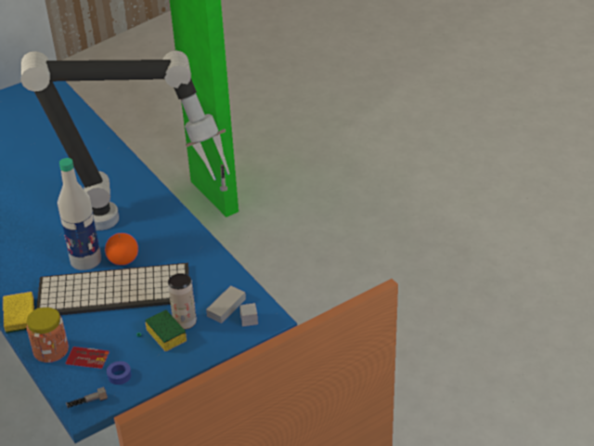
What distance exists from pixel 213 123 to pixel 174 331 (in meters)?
0.56

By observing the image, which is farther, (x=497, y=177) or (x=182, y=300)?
(x=497, y=177)

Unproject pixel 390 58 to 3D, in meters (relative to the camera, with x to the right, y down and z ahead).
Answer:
(0.423, -0.748, 5.084)

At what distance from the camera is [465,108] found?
4762 mm

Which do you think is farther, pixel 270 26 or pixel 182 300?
pixel 270 26

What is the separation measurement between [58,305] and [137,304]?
0.612 ft

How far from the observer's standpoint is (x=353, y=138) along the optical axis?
4619 mm

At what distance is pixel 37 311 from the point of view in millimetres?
2474

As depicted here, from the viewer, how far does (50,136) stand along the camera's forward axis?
3.17 meters

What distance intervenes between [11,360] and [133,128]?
1337mm

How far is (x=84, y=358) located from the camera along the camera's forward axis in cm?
250.7

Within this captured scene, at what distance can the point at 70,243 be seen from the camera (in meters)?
2.69

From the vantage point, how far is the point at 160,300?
8.601 feet

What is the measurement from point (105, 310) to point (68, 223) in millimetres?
225

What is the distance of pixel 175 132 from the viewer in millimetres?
4694

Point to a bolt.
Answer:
(89,398)

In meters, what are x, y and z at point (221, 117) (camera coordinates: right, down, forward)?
(-0.268, -0.373, 3.967)

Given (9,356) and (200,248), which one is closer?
(200,248)

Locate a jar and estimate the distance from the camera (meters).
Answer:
(46, 334), 2.443 meters
